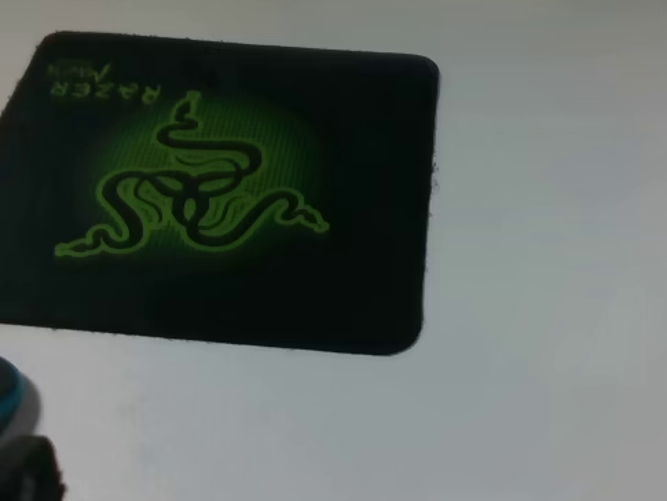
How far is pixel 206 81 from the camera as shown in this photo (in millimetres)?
567

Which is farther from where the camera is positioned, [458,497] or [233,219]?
[233,219]

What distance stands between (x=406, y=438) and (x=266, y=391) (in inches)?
2.89

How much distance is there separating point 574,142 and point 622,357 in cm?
15.8

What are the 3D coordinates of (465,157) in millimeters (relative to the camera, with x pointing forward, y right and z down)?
(517, 81, -57)

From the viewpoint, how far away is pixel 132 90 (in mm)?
563

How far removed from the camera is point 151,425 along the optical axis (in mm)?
405

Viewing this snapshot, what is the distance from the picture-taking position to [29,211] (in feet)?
1.624

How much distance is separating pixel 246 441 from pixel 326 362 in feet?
0.188

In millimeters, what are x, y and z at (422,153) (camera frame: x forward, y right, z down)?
(519, 55, -60)

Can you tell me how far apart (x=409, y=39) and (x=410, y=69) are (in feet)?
0.110

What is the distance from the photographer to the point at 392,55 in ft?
1.908

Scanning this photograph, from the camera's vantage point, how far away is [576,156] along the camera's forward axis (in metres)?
0.516

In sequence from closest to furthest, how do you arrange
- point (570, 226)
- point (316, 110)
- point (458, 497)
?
point (458, 497), point (570, 226), point (316, 110)

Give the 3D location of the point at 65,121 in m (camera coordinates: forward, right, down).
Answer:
(0.543, -0.170, -0.081)

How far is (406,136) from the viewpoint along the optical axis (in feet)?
1.735

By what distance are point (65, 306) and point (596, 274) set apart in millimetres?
286

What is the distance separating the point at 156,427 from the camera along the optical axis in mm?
404

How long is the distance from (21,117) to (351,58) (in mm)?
219

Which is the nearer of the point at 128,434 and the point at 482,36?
the point at 128,434

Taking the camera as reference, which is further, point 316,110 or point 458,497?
point 316,110

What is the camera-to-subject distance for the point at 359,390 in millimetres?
414

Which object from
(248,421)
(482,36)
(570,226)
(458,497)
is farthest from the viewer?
(482,36)
